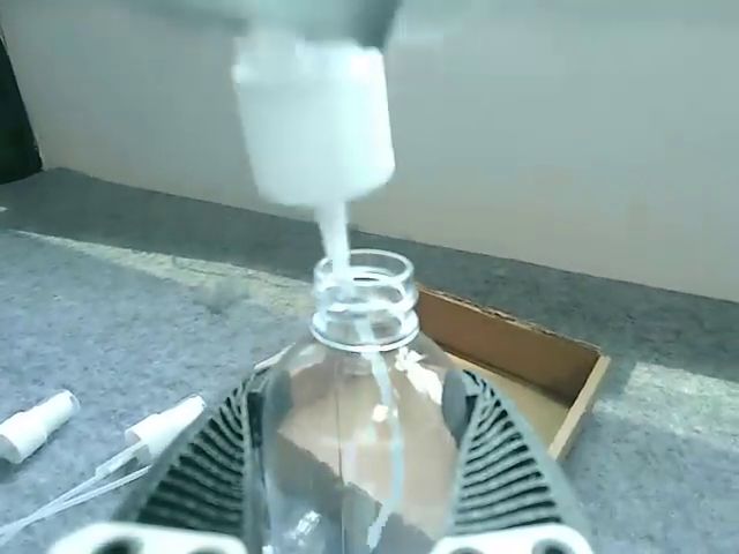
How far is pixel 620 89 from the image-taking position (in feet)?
1.275

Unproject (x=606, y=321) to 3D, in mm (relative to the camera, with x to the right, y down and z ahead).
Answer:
(170, 34, 397)

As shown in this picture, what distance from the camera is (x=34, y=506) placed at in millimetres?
257

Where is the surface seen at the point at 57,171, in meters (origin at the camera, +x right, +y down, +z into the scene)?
(-0.427, -0.139, 0.685)

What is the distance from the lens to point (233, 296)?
0.427 m

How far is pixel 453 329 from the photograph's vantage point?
1.160ft

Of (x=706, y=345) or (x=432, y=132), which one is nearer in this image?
(x=706, y=345)

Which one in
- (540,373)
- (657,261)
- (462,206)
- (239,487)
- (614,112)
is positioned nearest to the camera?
(239,487)

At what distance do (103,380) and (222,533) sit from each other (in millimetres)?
304

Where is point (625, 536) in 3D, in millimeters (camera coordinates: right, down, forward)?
(114, 122, 246)

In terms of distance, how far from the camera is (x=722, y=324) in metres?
0.393

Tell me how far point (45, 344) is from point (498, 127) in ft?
1.260

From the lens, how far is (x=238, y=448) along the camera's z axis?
0.095 meters

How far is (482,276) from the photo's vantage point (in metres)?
0.455

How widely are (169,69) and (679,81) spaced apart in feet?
1.563

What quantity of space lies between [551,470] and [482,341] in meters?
0.256

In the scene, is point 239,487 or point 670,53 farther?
point 670,53

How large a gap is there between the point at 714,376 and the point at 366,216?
0.323 meters

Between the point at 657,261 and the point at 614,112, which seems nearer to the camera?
the point at 614,112

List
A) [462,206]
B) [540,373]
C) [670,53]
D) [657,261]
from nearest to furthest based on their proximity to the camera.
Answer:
[540,373] < [670,53] < [657,261] < [462,206]

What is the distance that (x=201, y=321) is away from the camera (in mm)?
396

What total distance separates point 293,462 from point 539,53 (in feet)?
1.278

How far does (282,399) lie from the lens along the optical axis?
0.346 feet
